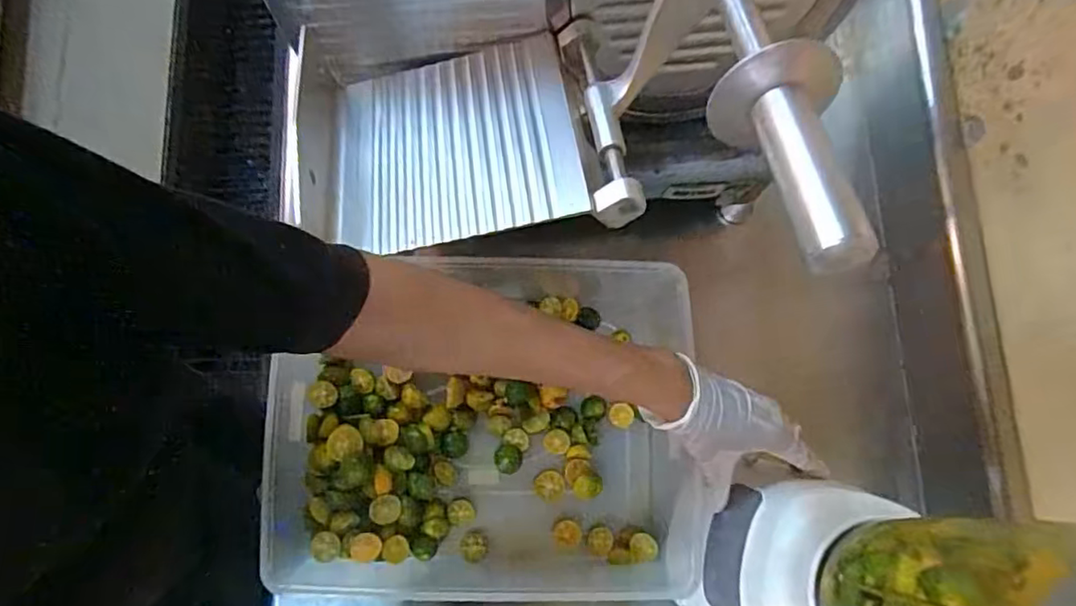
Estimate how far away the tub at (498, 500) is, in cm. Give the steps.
Edge pixels: (260, 497), (714, 497)
Actual span: about 42.6 cm
Apparent span = 714 - 260 = 454 px
Focal length: about 610 px
Depth = focal length * actual span / apparent span = 610 * 42.6 / 454 = 57.2 cm
